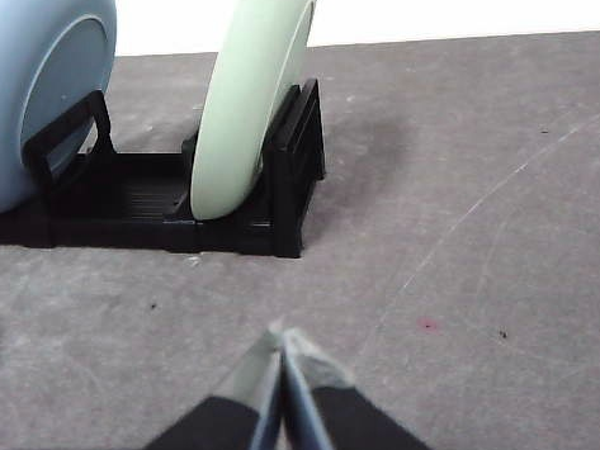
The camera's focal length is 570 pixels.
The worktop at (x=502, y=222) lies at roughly 15 inches from the camera.
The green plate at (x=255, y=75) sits 11 inches from the camera.
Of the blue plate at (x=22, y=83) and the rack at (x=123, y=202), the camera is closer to the blue plate.
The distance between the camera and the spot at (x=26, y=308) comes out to 14 inches.
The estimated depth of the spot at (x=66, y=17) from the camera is 14 inches.
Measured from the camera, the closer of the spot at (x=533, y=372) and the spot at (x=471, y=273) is the spot at (x=533, y=372).
